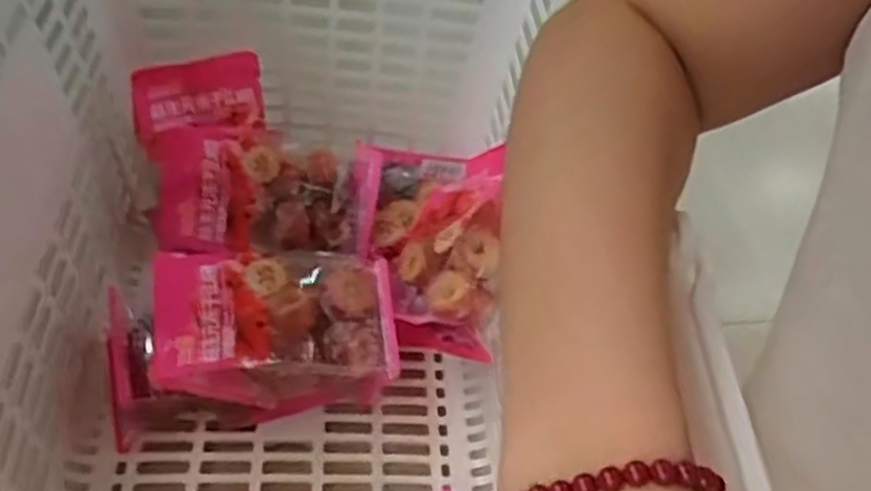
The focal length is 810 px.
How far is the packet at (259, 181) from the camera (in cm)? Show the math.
Edges: (159, 176), (366, 176)
Physical size ≈ 13.8 cm
Apparent size = 366 - 159 = 207 px
Distance from the camera = focal length · physical size / apparent size = 810 · 13.8 / 207 = 54.0 cm
